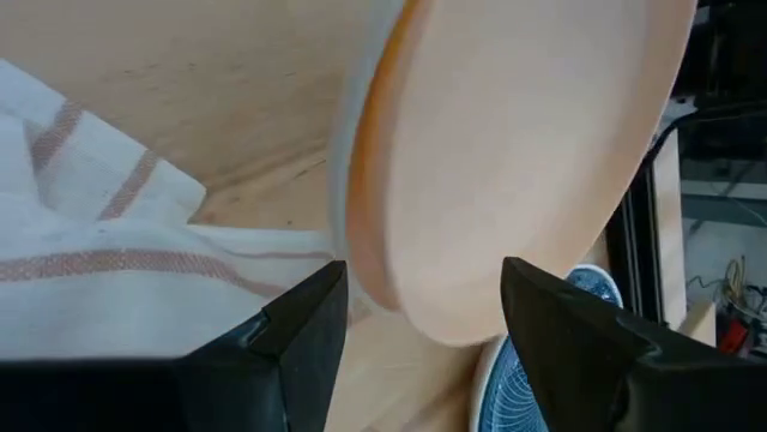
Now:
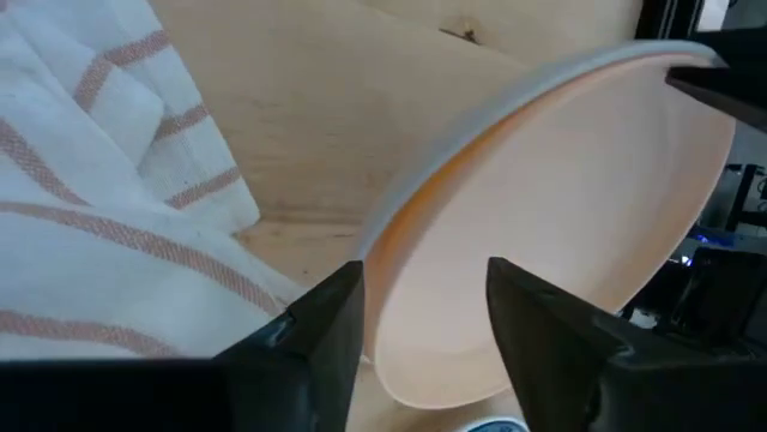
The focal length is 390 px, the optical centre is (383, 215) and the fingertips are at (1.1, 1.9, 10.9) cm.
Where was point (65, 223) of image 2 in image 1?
out of view
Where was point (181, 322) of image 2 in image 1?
[135, 329]
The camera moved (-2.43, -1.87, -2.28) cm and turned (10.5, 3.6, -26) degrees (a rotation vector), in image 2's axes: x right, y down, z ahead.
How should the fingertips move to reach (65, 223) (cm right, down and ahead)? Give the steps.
Same point in image 1: out of view, so can't triangulate
Estimated depth ≈ 10.9 cm
Right of the camera = (x − centre x) × depth ÷ focal length = (65 − 383) × 10.9 ÷ 390 = -8.9 cm
Down from the camera = (y − centre y) × depth ÷ focal length = (223 − 215) × 10.9 ÷ 390 = 0.2 cm
From the fingertips = (right, down, depth) − fingertips = (-8.9, 0.2, 10.9) − (1.1, 1.9, 10.9) = (-10.0, -1.7, 0.0) cm
Between the fingers? no
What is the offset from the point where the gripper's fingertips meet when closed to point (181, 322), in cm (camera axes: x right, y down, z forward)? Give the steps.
Same point in image 1: (135, 329)
Lens distortion: small
With the camera's turn undone = (135, 329) rotated by (-10.5, -3.6, 26) degrees = (43, 274)
Disparity in x = 43 − 181 = -138 px
Pixels from centre = 43 − 383 = -340 px
Depth = (focal length × move right − pixels from centre × move ahead) ÷ disparity = (390 × (-2.43) − (-340) × (-2.28)) ÷ (-138) = (-947.7 − 775.2) ÷ (-138) = -1722.9 ÷ (-138) = 12.5 cm
Right of the camera = (x − centre x) × depth ÷ focal length = (181 − 383) × 12.5 ÷ 390 = -6.5 cm
Down from the camera = (y − centre y) × depth ÷ focal length = (322 − 215) × 12.5 ÷ 390 = 3.4 cm
From the fingertips = (right, down, depth) − fingertips = (-6.5, 3.4, 12.5) − (1.1, 1.9, 10.9) = (-7.6, 1.5, 1.6) cm
Between the fingers? no
